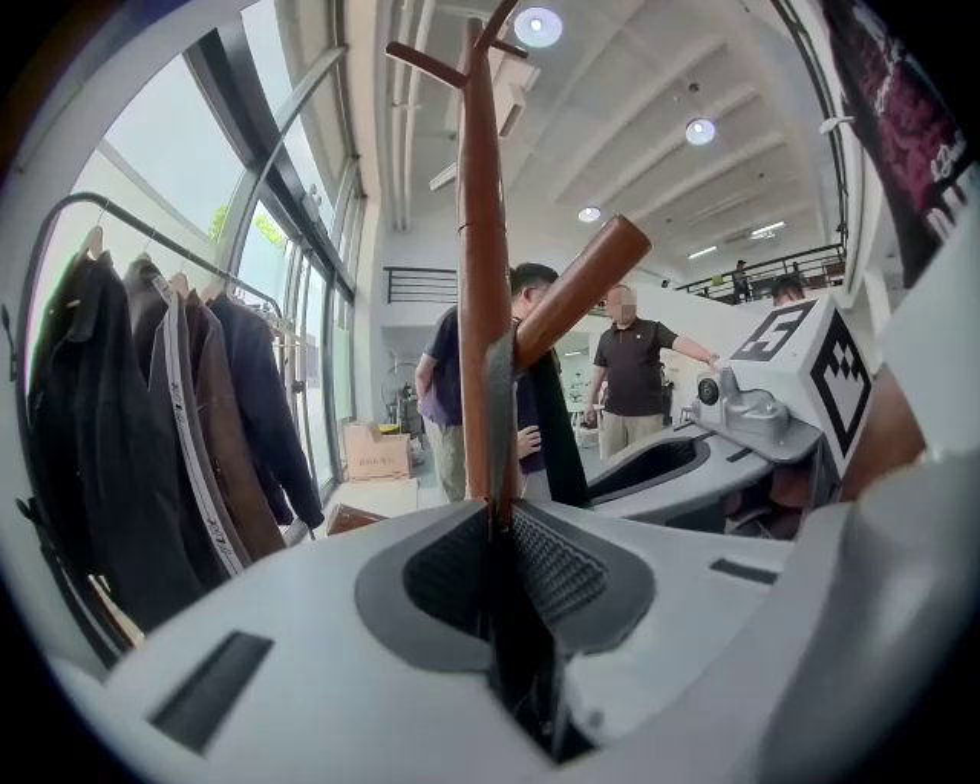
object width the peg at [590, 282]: 1.6 cm
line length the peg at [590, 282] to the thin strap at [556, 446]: 7.8 cm
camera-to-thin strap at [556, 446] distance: 11.4 cm
